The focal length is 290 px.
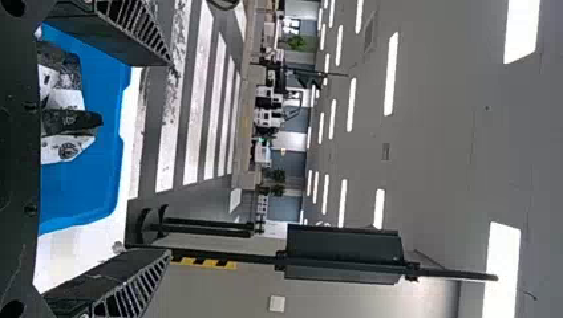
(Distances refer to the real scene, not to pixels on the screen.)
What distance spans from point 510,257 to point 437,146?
128.1cm

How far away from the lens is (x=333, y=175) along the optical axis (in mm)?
7304

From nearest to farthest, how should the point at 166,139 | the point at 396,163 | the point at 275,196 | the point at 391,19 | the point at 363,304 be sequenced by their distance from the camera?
the point at 363,304 < the point at 166,139 < the point at 396,163 < the point at 391,19 < the point at 275,196

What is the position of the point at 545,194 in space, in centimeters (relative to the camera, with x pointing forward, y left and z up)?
(170.4, -157.3, -22.0)

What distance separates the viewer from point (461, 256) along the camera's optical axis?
94.27 inches

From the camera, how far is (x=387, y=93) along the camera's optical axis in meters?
4.420

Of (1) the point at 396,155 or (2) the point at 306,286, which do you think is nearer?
(2) the point at 306,286

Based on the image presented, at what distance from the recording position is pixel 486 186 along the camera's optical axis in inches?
86.26

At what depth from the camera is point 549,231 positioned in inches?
65.40

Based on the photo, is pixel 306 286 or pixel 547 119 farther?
pixel 306 286

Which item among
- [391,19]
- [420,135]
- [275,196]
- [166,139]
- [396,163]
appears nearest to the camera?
[166,139]

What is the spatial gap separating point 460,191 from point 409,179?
0.952 meters

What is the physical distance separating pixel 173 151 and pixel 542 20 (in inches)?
118.80

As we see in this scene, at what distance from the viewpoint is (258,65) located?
23.032 feet

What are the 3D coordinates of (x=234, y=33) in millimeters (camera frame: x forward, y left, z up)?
(5443, 908, 2360)

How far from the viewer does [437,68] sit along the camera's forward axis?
304.5 centimetres

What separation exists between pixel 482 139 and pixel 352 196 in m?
3.563

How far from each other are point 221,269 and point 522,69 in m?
2.645

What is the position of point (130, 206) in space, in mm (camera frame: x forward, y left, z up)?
(2039, 1079, -348)

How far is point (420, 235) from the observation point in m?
3.076

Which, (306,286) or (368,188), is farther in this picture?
(368,188)

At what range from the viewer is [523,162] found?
1.873 metres

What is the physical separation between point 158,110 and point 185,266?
4.283 feet
